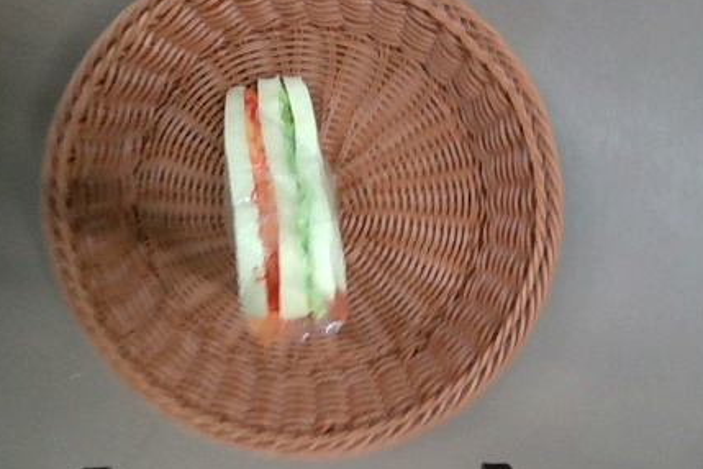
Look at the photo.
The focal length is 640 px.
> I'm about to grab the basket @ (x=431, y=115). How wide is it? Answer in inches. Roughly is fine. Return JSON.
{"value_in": 11}
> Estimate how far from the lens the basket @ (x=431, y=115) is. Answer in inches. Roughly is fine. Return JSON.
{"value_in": 15}
